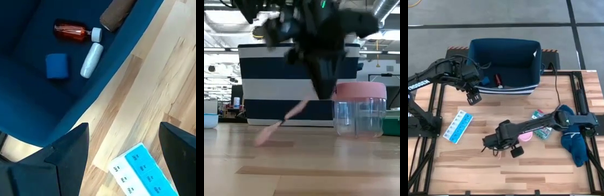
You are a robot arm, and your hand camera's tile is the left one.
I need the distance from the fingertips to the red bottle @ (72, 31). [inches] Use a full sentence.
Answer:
The red bottle @ (72, 31) is located 13.5in from the end effector's fingertips.
